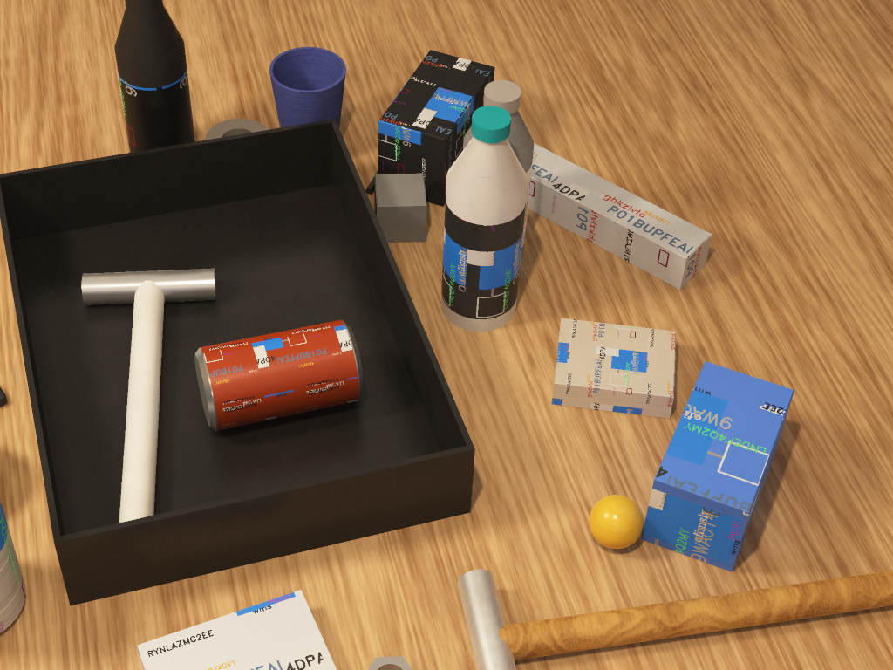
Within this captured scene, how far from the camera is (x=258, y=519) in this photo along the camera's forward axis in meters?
1.06

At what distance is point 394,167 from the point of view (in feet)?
4.50

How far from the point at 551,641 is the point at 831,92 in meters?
0.74

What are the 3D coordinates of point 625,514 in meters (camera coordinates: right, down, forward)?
(0.131, 0.131, 1.093)

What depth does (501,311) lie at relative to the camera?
4.137 ft

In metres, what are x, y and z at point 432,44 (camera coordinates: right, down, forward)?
(-0.014, -0.303, 1.559)

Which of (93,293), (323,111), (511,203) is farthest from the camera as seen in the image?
(323,111)

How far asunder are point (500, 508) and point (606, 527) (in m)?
0.09

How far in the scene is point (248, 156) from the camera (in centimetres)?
133.9

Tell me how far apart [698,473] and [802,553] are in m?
0.12

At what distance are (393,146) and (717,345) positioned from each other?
341 millimetres

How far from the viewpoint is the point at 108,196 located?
132.3 cm

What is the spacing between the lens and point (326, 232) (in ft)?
4.42

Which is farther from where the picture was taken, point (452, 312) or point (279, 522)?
point (452, 312)

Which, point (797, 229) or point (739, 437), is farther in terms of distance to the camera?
point (797, 229)

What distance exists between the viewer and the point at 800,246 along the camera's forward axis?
1.36 metres

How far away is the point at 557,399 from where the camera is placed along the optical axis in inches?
47.62
